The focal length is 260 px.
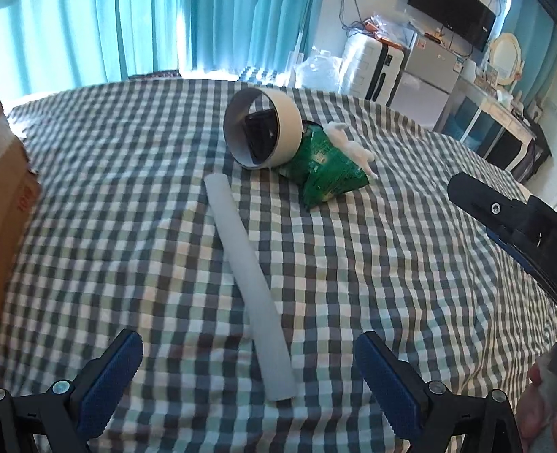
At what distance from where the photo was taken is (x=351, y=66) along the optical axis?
131.6 cm

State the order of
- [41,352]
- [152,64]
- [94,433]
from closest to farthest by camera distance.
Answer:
1. [94,433]
2. [41,352]
3. [152,64]

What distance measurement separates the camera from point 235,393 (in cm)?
13.8

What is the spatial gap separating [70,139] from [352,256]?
1.145 feet

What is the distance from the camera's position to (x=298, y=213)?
0.757ft

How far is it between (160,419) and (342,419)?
0.121m

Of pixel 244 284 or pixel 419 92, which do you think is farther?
pixel 419 92

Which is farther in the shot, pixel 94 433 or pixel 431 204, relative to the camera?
pixel 431 204

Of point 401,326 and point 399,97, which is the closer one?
point 401,326

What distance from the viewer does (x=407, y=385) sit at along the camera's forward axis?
0.212 ft

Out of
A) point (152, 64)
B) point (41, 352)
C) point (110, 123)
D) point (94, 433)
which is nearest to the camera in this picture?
point (94, 433)

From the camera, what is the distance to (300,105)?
1.073 ft

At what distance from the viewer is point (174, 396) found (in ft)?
0.418

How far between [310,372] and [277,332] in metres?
0.037

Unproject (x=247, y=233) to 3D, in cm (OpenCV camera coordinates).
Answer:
(-2.5, 0.5, 20.6)

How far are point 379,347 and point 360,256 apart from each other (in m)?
0.134

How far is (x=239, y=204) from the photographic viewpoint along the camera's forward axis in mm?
225

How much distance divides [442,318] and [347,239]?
11.7 centimetres

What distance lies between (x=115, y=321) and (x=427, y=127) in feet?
6.408

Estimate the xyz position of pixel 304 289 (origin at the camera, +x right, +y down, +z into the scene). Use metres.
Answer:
(0.020, 0.047, 0.190)

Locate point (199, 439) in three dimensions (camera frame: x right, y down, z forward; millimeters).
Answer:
(-44, 128, 113)

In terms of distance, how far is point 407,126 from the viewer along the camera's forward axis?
1.207 ft

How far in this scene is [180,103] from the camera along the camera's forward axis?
29.4 cm
